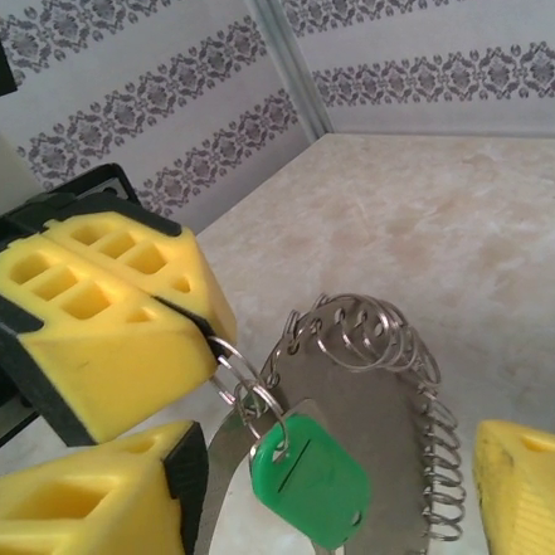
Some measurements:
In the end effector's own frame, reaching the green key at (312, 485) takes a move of 0.6 cm to the left, 3.1 cm down and 1.7 cm forward.
